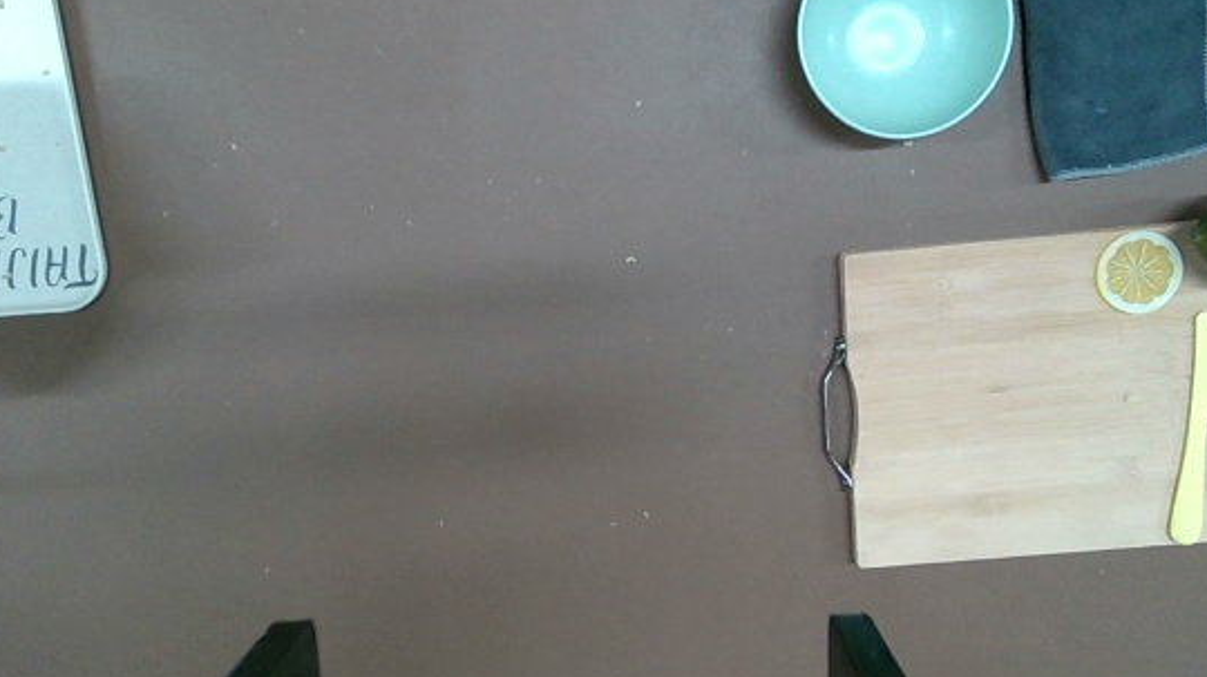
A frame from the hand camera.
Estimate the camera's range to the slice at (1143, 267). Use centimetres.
About 59.7cm
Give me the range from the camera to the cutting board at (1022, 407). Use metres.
About 0.621m
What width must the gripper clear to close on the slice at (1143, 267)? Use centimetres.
About 5.8cm
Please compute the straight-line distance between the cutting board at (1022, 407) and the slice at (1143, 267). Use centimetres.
About 12.7cm
